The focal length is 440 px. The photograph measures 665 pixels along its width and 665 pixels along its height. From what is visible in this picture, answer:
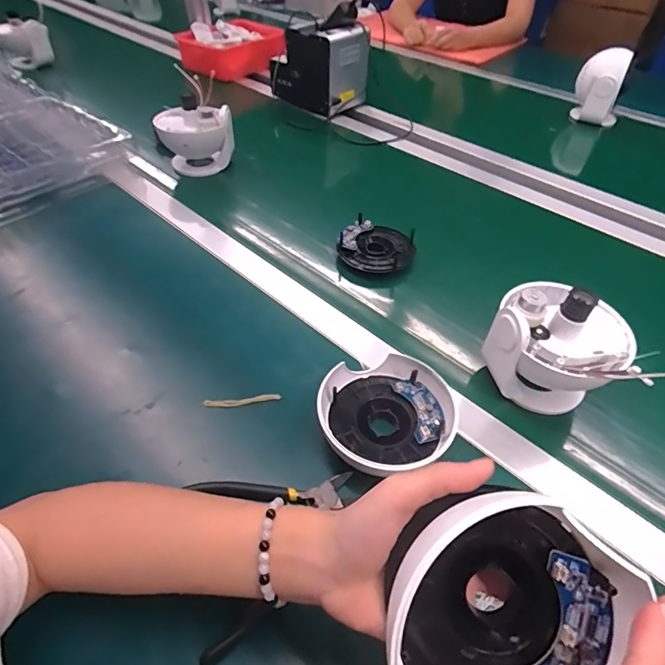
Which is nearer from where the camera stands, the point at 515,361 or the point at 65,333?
the point at 515,361

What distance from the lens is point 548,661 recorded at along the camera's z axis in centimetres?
21.1

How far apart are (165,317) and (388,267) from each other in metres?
0.276

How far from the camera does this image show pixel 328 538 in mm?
234

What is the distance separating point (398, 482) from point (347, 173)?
2.891 ft

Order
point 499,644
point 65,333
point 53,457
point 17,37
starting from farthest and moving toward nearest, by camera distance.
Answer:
1. point 17,37
2. point 65,333
3. point 53,457
4. point 499,644

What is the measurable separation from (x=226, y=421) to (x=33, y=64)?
48.29 inches

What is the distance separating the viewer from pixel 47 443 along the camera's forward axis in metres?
0.397

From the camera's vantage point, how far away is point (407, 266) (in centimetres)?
57.1

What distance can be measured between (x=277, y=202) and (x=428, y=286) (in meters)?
0.456

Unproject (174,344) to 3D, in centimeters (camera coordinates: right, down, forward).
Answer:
(-16.9, 1.2, 47.7)

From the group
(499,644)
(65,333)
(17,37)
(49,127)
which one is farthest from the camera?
(17,37)

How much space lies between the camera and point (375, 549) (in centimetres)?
22.8

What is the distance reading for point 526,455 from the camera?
0.480m

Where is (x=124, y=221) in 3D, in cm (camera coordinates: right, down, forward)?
(-28.6, -15.3, 60.7)

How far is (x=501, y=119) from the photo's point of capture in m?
1.791

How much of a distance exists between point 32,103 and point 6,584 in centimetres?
87.9

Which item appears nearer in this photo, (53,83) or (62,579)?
(62,579)

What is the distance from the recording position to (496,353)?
423 millimetres

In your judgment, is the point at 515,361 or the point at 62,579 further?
the point at 515,361

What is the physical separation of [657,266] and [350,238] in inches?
28.54

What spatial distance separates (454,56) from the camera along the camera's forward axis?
134.1cm

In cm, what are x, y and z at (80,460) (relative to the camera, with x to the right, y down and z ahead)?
(-21.5, 10.9, 38.3)
